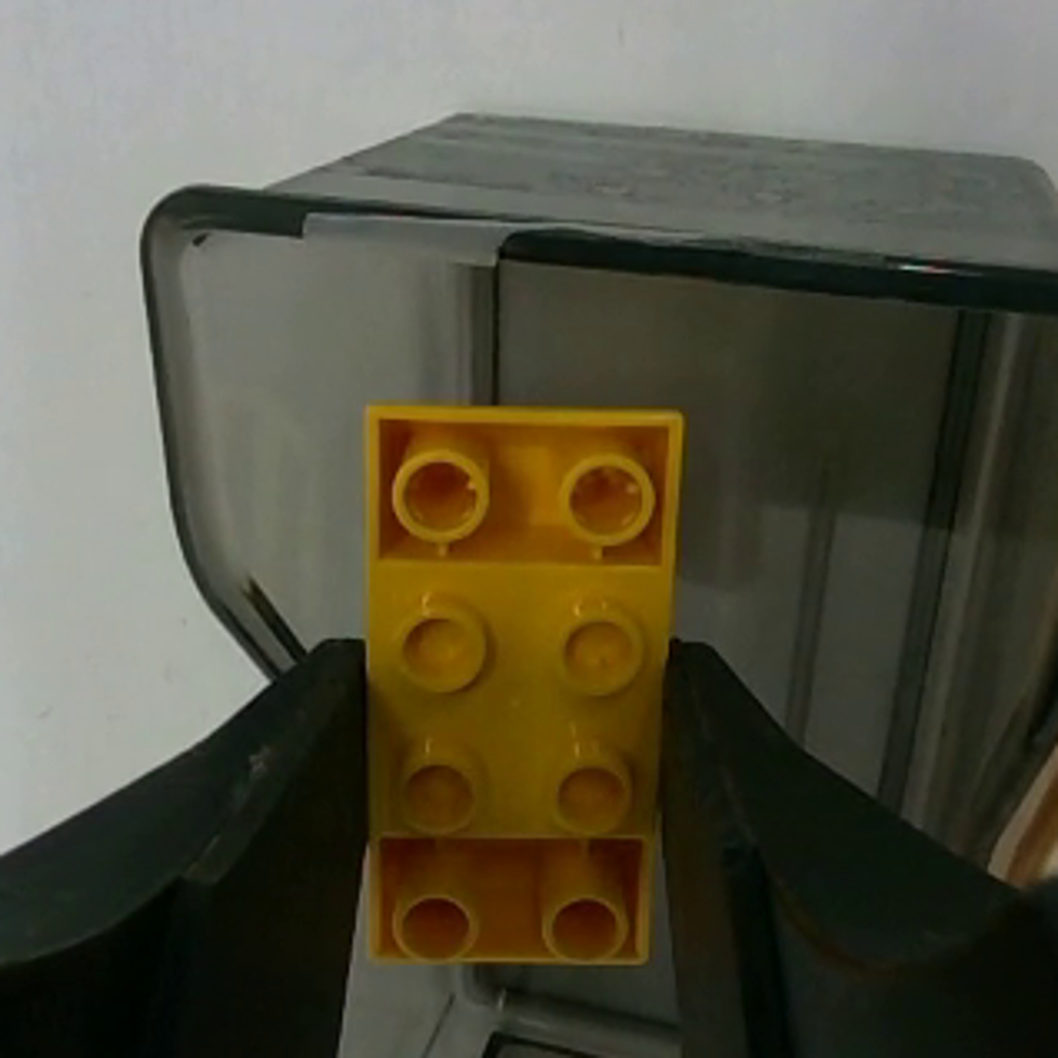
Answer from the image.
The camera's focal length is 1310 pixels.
Query: How long do you think the yellow brick is (centimetres)? Roughly is fine. Number only.
Result: 6
Query: which of the yellow brick and the dark bin does the camera see from farther away
Result: yellow brick
Query: how wide the yellow brick is (centimetres)? Roughly is fine. Number only.
Result: 3
